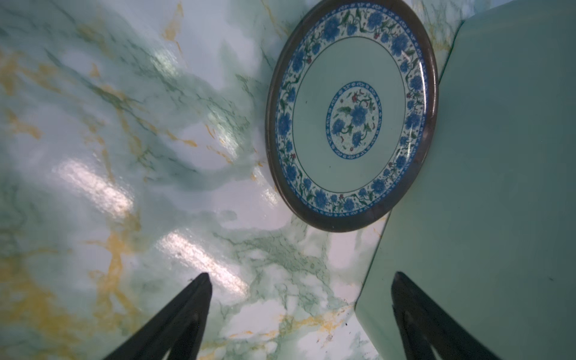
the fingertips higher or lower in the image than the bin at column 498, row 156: lower
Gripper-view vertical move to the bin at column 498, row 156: up
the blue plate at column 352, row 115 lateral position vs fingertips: 4.2 centimeters right
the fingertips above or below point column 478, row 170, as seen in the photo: below
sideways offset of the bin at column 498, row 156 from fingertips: 14.4 centimeters right
